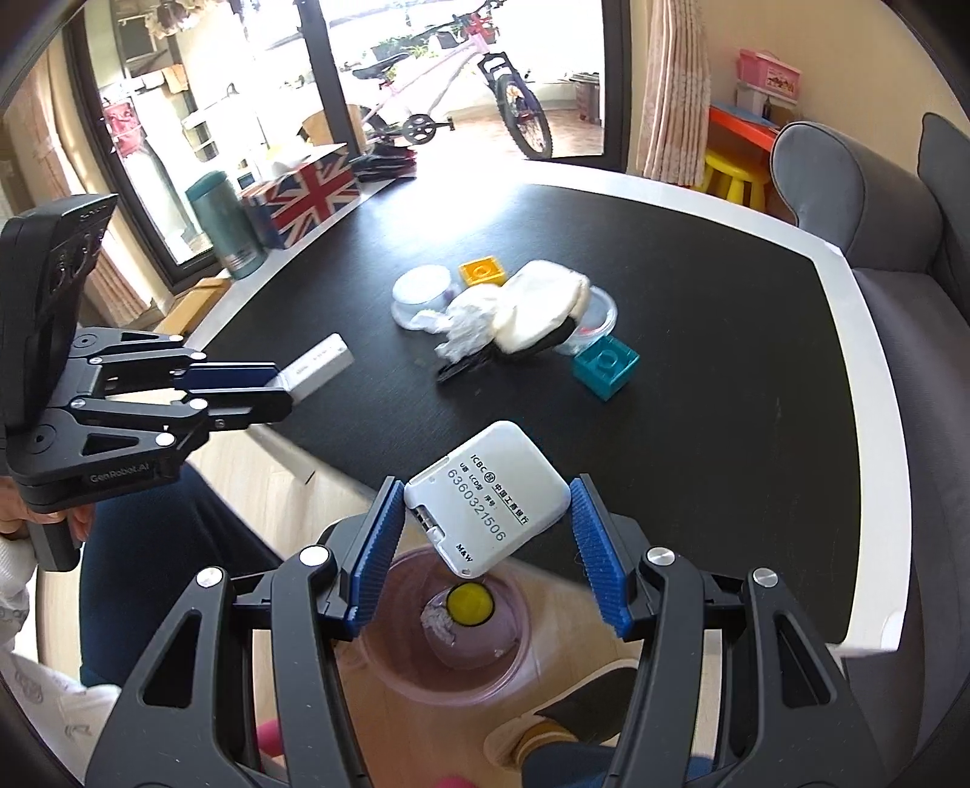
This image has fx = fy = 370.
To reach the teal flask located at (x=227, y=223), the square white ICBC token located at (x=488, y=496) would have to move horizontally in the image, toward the left.
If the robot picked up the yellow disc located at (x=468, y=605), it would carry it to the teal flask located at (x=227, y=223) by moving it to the left in the frame.
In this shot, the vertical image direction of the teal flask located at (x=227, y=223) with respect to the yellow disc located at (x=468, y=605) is up.
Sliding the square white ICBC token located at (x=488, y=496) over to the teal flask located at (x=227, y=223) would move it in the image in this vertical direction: up.
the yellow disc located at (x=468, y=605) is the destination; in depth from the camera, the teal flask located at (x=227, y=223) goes farther
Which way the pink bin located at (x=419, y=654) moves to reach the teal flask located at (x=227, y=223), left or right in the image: left.
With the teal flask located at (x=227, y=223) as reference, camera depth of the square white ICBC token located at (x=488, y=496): closer.
